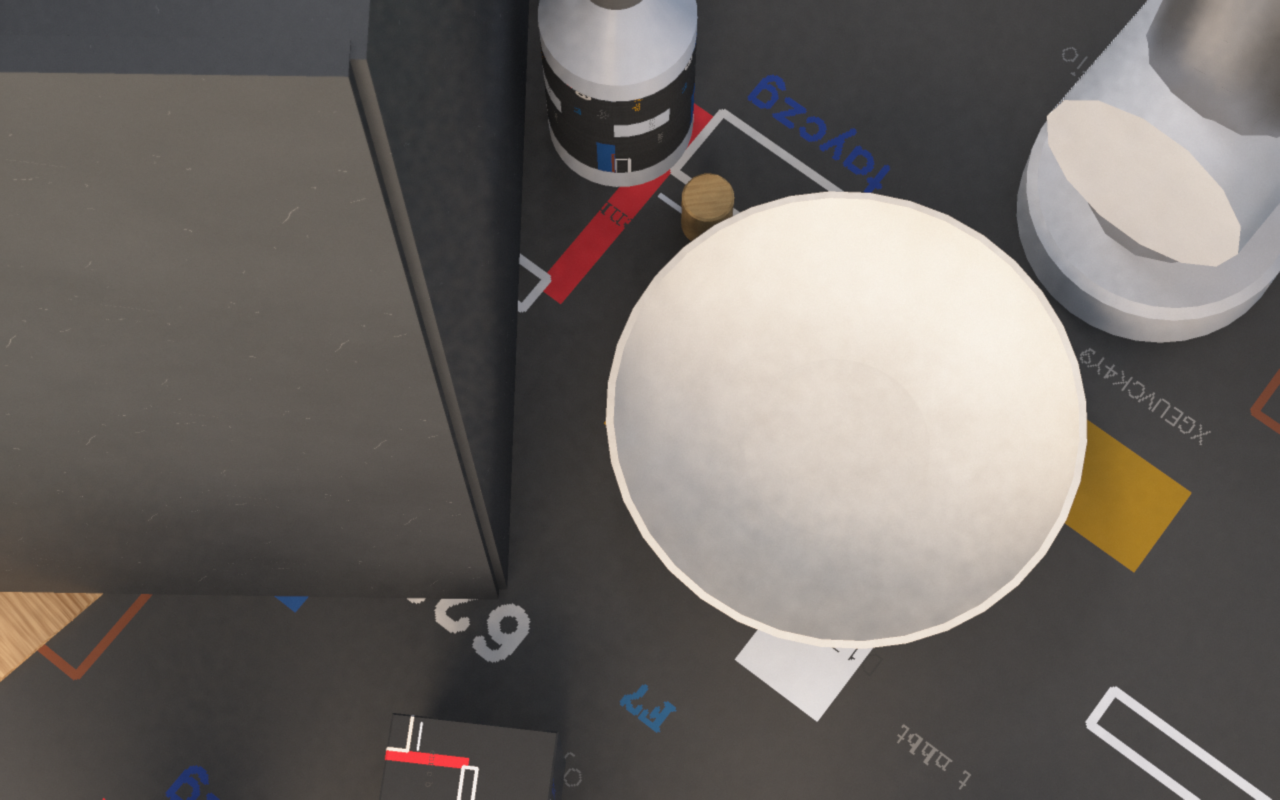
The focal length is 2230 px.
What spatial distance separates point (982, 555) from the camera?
0.909 m

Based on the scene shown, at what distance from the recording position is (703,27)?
3.311ft

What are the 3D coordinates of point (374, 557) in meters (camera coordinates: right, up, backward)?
(-0.103, -0.061, -0.859)

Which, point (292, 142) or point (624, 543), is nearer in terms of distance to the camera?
point (292, 142)

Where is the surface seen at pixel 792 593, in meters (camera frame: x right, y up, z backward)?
(0.062, -0.079, -0.911)

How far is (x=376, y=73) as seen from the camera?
19.20 inches

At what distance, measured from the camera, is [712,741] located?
90.7 centimetres

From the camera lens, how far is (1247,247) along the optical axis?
0.936 metres

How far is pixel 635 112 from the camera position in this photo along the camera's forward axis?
91.5 centimetres

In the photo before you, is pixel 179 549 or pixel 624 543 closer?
pixel 179 549

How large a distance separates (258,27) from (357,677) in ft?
1.588

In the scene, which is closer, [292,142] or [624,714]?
[292,142]

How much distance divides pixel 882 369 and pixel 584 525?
0.473ft

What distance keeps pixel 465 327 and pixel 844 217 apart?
0.886 feet

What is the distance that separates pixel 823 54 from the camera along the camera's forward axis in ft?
3.295

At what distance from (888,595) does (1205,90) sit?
0.244m

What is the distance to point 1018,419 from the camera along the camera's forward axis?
929 mm

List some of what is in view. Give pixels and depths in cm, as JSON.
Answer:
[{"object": "cylinder", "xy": [705, 204], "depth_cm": 95.0}]
